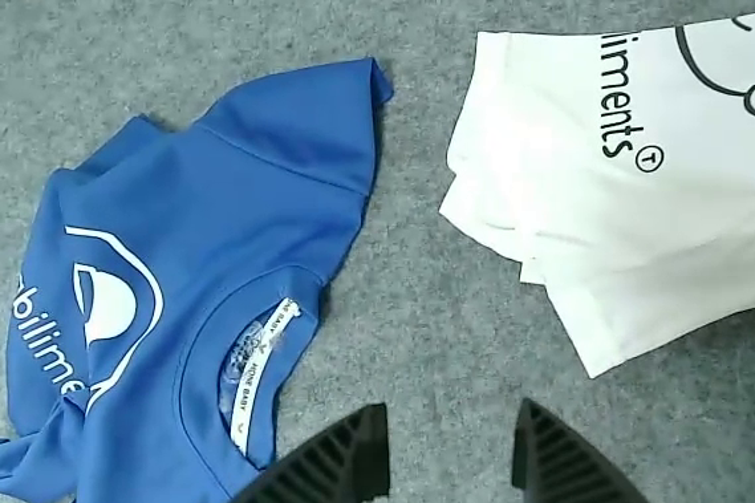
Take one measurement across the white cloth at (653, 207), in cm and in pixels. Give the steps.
Actual span ≈ 14.0 cm
Endpoints: (638, 33), (666, 341)
Span in the image = √((666 - 638)² + (341 - 33)²) = 309 px
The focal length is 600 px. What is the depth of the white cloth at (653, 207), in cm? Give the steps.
Distance = focal length × actual span / span in the image = 600 × 14.0 / 309 = 27.2 cm
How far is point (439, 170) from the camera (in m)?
0.295
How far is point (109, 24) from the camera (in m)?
0.328
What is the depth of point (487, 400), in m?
0.285
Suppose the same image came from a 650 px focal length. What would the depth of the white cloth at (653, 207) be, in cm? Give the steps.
Distance = focal length × actual span / span in the image = 650 × 14.0 / 309 = 29.4 cm
